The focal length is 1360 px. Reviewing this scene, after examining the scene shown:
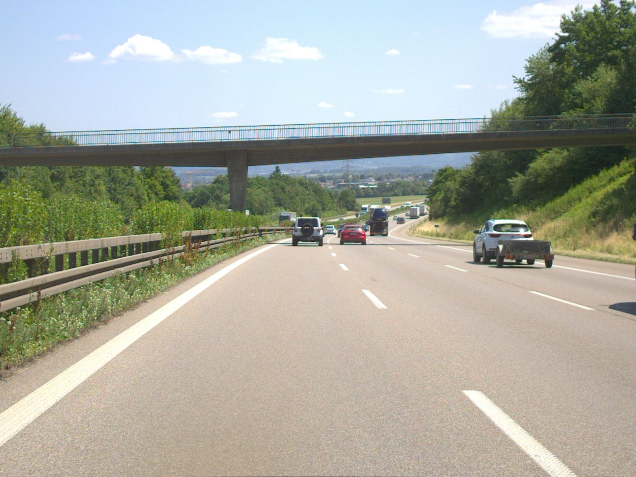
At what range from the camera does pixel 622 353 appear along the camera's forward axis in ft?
51.3

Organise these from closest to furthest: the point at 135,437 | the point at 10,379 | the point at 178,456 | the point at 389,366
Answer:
the point at 178,456, the point at 135,437, the point at 10,379, the point at 389,366

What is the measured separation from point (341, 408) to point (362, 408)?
6.7 inches

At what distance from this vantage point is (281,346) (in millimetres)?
15879

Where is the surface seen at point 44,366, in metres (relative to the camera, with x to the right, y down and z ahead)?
(-2.71, 1.26, 13.47)

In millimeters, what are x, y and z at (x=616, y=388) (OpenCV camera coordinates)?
(2698, 1343, 12374)

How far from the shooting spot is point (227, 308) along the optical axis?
22149 millimetres

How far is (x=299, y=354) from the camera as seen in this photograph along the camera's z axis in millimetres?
14929

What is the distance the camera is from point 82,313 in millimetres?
18099

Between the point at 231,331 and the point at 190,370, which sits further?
the point at 231,331

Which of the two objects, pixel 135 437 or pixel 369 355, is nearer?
pixel 135 437

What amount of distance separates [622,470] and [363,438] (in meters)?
1.89

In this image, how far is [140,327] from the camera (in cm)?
1810

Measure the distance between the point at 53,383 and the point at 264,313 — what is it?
9146 millimetres

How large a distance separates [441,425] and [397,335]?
24.5 feet

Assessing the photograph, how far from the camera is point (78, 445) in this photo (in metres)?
8.93

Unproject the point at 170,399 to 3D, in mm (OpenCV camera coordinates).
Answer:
(-1223, 1325, 11293)

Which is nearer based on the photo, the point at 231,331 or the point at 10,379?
the point at 10,379

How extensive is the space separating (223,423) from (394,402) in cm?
183

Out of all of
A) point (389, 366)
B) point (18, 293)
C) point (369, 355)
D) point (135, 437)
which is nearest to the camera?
point (135, 437)

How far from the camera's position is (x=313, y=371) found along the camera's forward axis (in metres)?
13.3

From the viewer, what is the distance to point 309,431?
965 centimetres

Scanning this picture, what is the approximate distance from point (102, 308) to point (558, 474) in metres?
12.4
